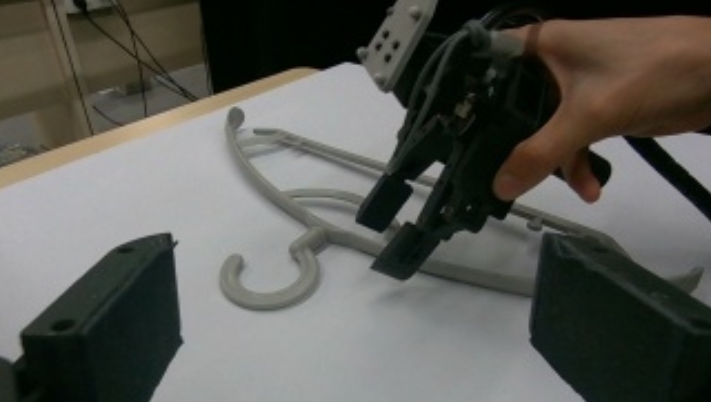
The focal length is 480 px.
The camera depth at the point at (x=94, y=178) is 0.415 metres.
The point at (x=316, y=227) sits 0.337 metres from the camera.
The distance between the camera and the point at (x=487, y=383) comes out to 0.243 metres.
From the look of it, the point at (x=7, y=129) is 1.778 metres from the camera.
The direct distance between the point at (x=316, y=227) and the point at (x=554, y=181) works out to 0.218 metres.
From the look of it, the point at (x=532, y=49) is 0.250 metres from the camera.
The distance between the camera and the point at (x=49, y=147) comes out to 1.770 metres.
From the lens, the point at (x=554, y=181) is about 0.425 metres away.
